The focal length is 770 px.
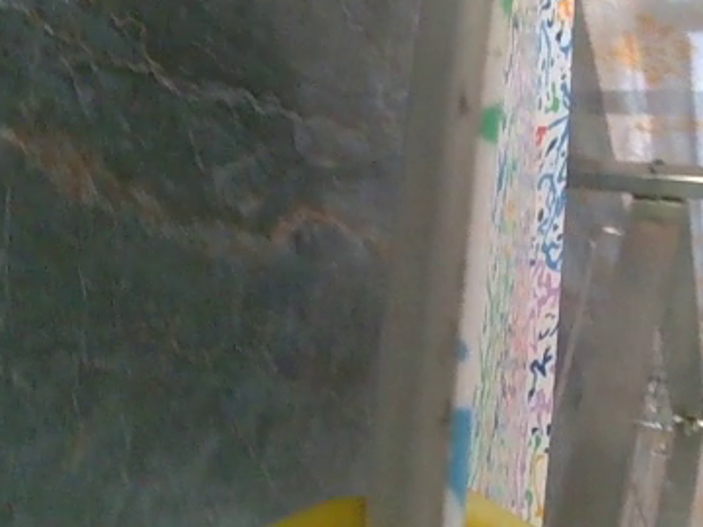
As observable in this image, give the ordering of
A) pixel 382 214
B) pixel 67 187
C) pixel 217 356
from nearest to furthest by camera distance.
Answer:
1. pixel 67 187
2. pixel 217 356
3. pixel 382 214

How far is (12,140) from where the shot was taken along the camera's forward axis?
0.483 feet

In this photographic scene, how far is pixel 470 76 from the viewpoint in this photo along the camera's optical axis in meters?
0.061

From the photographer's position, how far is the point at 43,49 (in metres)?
0.151

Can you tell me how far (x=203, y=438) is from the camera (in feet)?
0.666

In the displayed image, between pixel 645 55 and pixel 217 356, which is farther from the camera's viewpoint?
pixel 645 55

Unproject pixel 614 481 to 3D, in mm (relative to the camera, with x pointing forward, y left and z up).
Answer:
(361, -126, -105)

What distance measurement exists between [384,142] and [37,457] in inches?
6.11

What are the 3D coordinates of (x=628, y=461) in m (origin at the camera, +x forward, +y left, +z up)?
(0.364, -0.134, -0.096)

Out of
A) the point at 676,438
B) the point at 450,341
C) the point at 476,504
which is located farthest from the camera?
the point at 676,438

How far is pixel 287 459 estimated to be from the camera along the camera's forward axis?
0.778 ft

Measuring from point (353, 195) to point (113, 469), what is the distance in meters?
0.116

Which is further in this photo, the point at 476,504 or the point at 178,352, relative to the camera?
the point at 178,352

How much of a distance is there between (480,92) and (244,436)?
17.3cm

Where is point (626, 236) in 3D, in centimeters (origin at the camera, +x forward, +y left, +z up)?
(42.7, -15.7, 1.6)

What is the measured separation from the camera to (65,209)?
0.522 feet

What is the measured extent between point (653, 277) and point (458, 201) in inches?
15.18

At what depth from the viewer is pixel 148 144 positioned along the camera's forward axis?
176 mm

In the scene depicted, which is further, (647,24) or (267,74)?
(647,24)

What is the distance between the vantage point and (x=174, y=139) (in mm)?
182

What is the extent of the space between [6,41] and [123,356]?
2.81 inches

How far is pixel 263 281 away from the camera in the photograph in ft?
0.715
